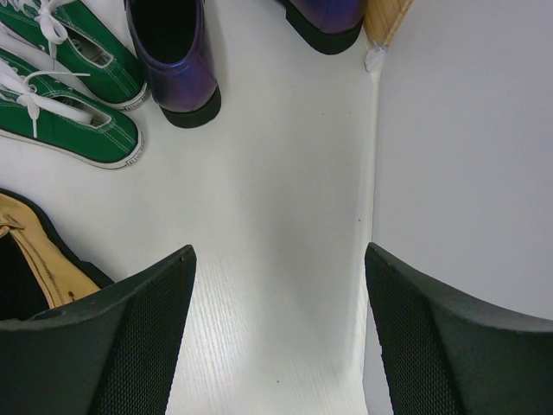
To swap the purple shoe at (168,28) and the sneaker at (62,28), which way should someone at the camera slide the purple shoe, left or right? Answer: left
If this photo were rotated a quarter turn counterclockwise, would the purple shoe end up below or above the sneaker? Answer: above
